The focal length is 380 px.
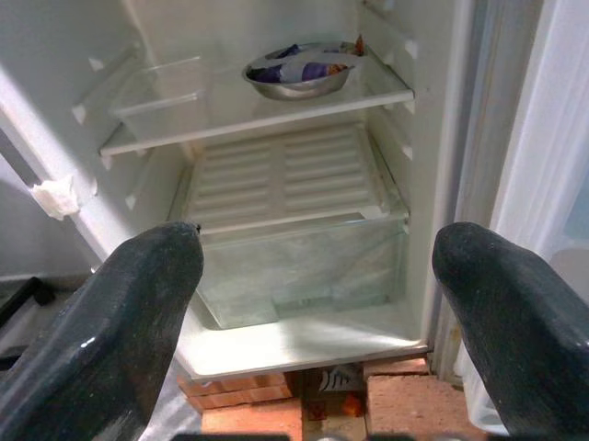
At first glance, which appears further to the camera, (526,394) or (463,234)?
(463,234)

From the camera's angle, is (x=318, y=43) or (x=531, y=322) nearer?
(x=531, y=322)

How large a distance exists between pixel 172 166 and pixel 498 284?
2.153 feet

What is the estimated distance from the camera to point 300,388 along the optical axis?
792 millimetres

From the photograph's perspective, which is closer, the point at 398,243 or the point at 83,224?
the point at 83,224

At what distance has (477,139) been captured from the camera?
32.0 centimetres

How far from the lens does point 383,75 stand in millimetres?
464

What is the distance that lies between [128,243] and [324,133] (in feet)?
2.099

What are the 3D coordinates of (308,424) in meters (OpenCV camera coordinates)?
(0.024, 0.429, 0.777)

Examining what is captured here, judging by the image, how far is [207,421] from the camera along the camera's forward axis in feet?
2.514

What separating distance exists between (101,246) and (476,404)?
1.635 feet

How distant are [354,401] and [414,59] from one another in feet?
2.251

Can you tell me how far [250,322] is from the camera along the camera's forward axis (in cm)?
70.1

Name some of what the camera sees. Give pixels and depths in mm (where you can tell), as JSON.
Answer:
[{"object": "clear drawer", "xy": [295, 265]}, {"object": "glass shelf", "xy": [185, 124]}, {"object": "steel bowl", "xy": [299, 76], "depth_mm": 451}, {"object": "ribbed white panel", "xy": [276, 175], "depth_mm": 619}]

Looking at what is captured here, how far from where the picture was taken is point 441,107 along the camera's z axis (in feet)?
1.189

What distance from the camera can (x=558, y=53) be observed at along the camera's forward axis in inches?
8.34

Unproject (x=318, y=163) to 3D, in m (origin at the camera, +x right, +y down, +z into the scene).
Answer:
(0.036, -0.095, 0.619)

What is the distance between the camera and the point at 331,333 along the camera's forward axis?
66.5 centimetres
